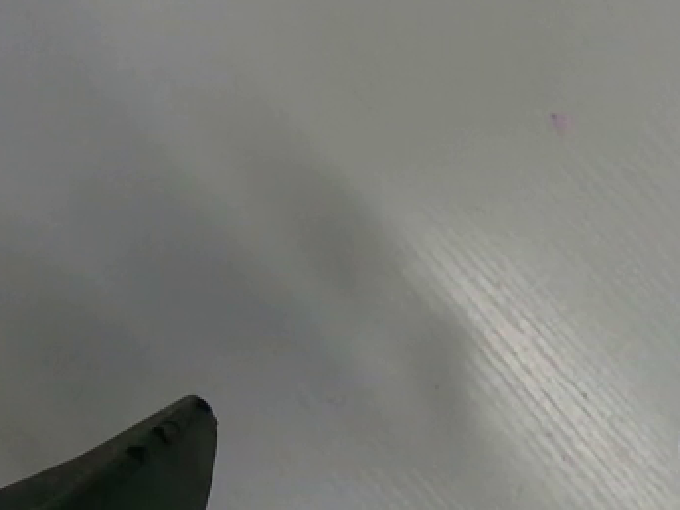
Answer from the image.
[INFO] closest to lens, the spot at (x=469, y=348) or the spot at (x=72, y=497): The spot at (x=72, y=497)
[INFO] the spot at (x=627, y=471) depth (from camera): 11.3 in
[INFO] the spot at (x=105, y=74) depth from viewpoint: 11.8 in
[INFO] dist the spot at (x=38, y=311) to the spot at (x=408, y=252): 5.3 in
